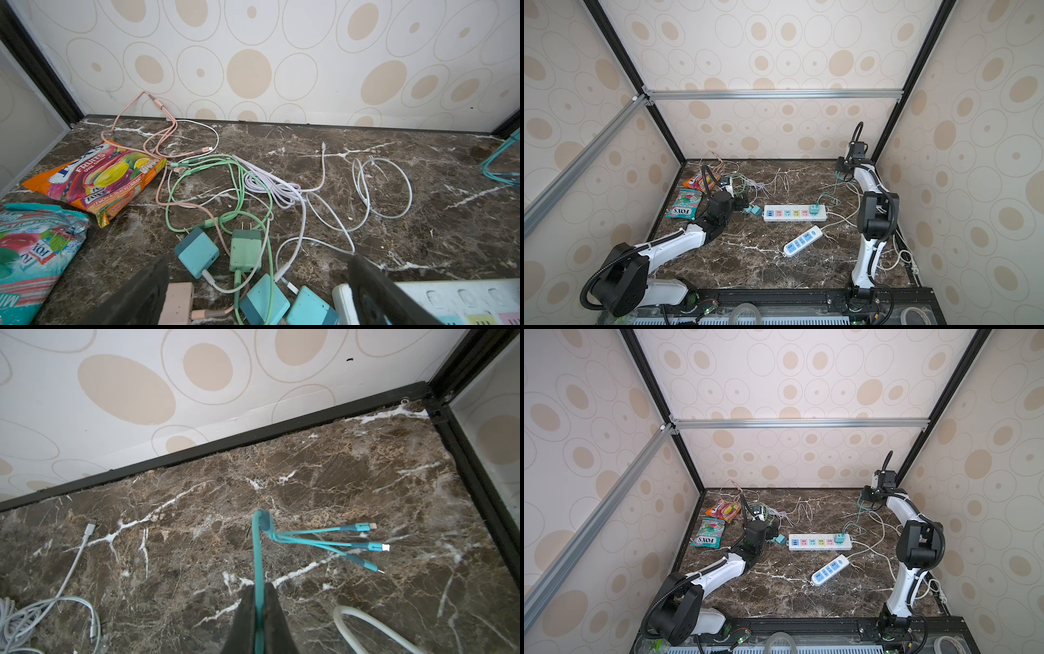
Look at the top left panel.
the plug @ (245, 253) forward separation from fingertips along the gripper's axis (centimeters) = 9.9
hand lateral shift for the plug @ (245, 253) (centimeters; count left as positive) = 1.4
